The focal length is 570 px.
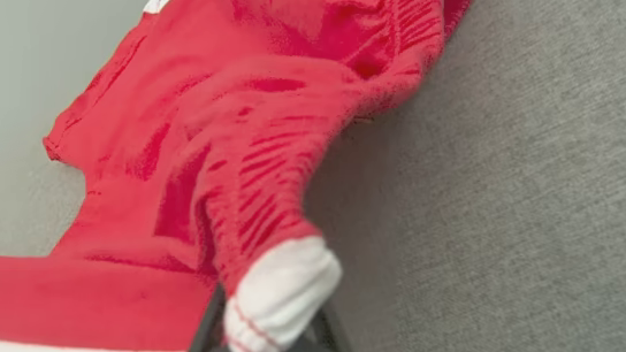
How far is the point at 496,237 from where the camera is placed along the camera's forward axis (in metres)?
0.176

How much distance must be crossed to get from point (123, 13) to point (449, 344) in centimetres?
72.3

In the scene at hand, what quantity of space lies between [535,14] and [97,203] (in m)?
0.218

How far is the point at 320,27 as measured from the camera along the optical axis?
217 millimetres

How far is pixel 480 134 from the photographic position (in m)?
0.197

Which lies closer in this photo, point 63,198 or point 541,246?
point 541,246

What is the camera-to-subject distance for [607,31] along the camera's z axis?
192 mm

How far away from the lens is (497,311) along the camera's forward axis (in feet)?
0.541

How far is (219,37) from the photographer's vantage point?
28.0 centimetres

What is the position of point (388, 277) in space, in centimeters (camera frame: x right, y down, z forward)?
(2.5, 3.4, 18.9)

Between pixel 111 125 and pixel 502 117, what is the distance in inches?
8.28

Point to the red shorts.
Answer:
(249, 100)

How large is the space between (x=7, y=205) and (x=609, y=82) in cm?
41.5

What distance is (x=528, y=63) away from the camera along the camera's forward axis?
20.2cm

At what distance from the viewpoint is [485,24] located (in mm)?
222

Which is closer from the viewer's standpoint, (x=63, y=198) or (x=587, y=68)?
(x=587, y=68)

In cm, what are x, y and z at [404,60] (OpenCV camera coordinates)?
(3.0, -3.8, 19.8)
